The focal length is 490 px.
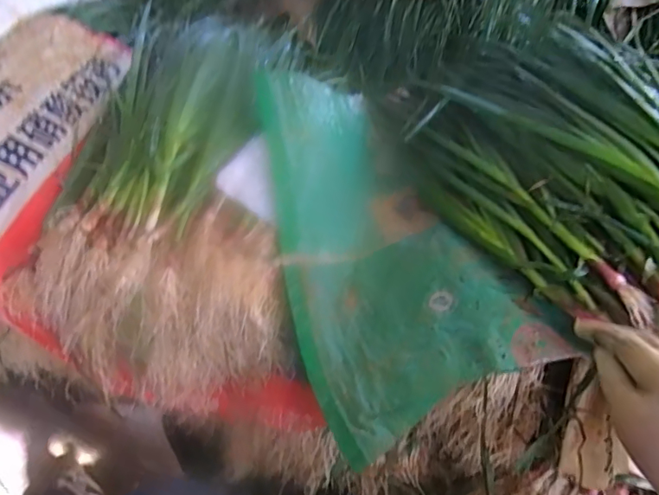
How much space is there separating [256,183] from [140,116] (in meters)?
0.20

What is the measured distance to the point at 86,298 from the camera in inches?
22.57

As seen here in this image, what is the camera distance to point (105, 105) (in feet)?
2.39

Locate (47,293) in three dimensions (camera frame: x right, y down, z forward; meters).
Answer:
(-0.332, 0.054, 0.575)

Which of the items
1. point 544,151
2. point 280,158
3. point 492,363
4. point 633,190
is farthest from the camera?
point 280,158

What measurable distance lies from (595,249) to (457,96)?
30.8 centimetres

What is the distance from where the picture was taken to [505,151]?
2.112 ft

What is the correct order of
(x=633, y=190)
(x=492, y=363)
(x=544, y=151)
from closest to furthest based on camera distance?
(x=492, y=363) < (x=633, y=190) < (x=544, y=151)

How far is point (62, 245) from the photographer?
577 millimetres

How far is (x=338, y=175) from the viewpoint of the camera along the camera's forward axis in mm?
698

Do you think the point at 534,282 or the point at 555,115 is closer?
the point at 534,282

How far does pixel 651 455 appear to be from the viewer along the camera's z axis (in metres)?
0.33

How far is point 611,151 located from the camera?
560 mm

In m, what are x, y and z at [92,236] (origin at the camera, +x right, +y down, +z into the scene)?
(-0.282, -0.013, 0.583)

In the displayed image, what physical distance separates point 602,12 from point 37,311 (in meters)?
1.09

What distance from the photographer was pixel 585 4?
0.94 m

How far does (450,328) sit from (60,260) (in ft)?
1.48

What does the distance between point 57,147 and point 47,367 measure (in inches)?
11.67

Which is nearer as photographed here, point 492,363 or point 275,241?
point 492,363

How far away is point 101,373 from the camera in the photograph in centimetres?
58.8

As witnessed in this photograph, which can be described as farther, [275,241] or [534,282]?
[275,241]

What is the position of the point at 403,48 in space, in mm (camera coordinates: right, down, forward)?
(149, -401, 986)

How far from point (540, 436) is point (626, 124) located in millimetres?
370
